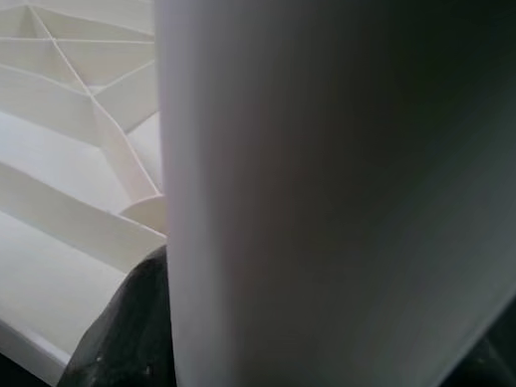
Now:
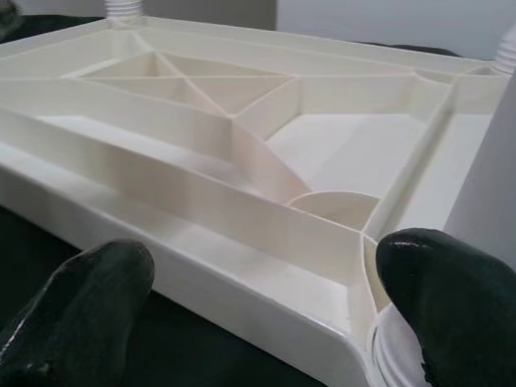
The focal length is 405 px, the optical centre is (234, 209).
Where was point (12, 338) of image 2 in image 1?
on the gripper
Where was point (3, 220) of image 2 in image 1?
out of view
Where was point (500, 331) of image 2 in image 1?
on the gripper
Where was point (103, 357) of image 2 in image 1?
on the gripper
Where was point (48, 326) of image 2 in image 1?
on the gripper
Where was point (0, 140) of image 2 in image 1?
out of view
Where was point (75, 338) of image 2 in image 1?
on the gripper
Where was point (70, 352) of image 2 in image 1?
on the gripper
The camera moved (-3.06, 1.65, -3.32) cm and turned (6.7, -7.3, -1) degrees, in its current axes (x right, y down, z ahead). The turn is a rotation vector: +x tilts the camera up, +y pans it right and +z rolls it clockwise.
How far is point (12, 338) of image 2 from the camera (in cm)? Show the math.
Same point in image 1: it moves with the camera, so can't triangulate
Depth by eye ~ 6.0 cm
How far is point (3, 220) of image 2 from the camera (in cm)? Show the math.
Same point in image 1: out of view, so can't triangulate
Depth by eye ~ 21.3 cm
